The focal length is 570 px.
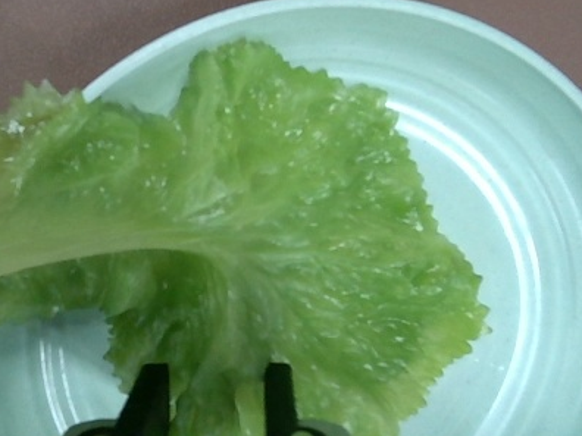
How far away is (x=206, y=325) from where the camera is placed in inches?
5.59

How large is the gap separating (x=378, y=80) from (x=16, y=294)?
0.109 m

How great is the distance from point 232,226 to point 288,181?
0.060 ft

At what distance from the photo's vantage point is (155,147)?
12.9 cm

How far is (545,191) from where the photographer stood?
0.563 feet

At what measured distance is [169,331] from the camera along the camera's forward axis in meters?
0.145

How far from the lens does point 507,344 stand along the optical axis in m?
0.188

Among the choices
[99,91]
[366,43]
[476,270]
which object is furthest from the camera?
[476,270]

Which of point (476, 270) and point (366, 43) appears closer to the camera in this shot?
point (366, 43)

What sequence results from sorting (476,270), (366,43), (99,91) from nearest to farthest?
(99,91)
(366,43)
(476,270)

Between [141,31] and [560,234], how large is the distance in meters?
0.136

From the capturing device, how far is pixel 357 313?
0.149 m

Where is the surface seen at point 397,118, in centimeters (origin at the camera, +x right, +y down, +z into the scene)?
(2.9, -2.8, 16.1)

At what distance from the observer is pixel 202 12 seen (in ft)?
0.518

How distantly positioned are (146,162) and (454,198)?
0.094 meters

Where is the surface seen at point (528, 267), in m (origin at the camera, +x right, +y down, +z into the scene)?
(0.073, 0.015, 0.182)

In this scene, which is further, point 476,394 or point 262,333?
point 476,394

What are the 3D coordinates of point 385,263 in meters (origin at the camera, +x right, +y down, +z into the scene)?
(0.024, 0.012, 0.150)

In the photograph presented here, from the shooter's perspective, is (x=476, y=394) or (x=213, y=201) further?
(x=476, y=394)

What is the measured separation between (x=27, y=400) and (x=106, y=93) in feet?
0.289

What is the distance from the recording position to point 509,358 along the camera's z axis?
0.189 m

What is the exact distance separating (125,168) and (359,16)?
6.8 cm

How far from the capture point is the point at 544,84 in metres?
0.152
